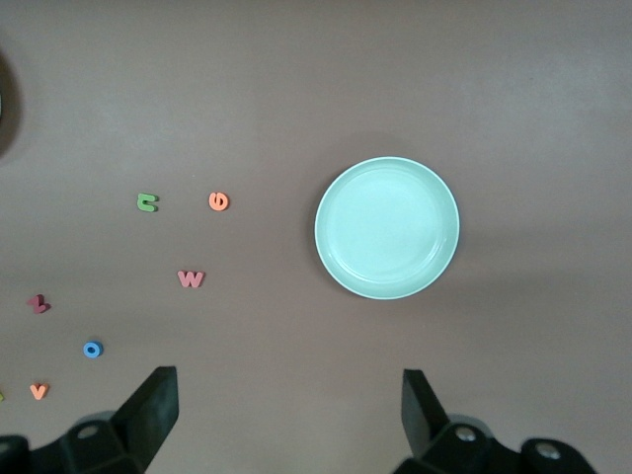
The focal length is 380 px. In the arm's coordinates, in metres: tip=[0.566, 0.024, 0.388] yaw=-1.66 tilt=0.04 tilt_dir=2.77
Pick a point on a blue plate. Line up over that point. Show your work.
Blue plate: at (387, 216)
Spot straight below the gripper: (311, 237)
Gap right in the picture: about 0.107 m
Gap up in the picture: about 0.031 m
Picture right, in the arm's axes = (cos(yaw), sin(yaw)) = (cos(-1.66), sin(-1.66)) = (-0.089, -0.996)
Picture up, in the arm's axes = (-sin(yaw), cos(yaw)) = (0.996, -0.089)
Move = gap right * picture right + gap up * picture up = 0.107 * (-0.089, -0.996) + 0.031 * (0.996, -0.089) = (0.021, -0.109) m
Target = tip + move = (0.566, 0.024) + (0.021, -0.109) = (0.587, -0.085) m
Distance to move = sqrt(0.021^2 + (-0.109)^2) = 0.111 m
Lined up already (within 0.02 m)? 0.111 >= 0.02, so no
